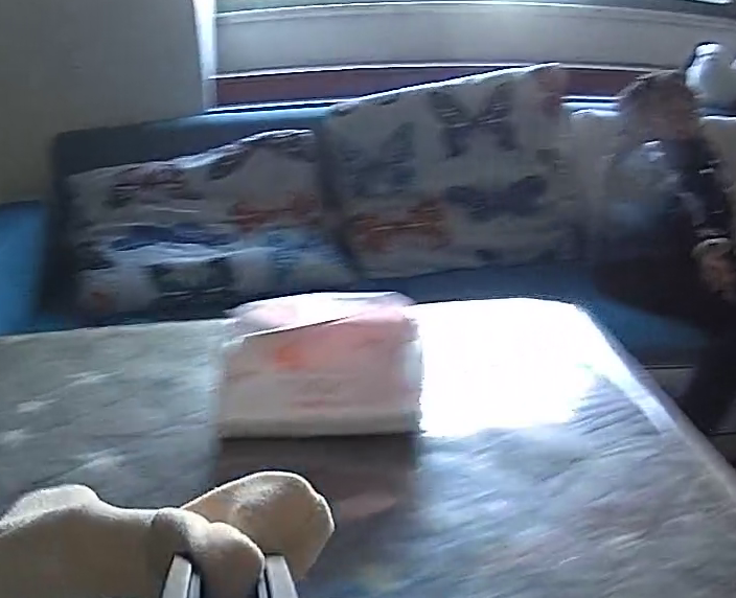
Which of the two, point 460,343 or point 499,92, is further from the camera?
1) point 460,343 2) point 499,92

2

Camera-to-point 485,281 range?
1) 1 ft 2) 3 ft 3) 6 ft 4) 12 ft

3

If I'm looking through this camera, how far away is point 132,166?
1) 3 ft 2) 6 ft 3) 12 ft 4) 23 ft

2

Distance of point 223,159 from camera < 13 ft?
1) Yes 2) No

1

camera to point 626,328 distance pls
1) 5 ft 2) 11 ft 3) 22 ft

1

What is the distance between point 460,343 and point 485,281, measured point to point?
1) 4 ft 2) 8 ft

1

